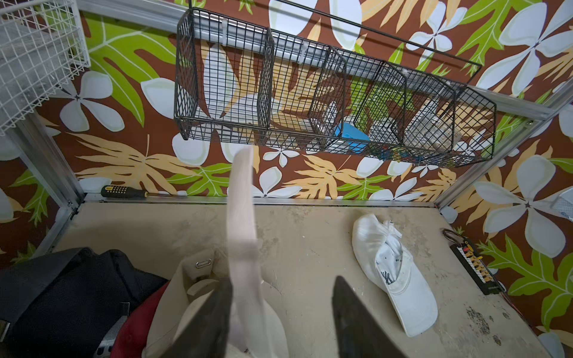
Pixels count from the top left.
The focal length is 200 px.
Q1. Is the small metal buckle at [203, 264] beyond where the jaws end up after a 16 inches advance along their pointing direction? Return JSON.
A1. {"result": false}

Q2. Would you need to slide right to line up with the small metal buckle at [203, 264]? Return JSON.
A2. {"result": false}

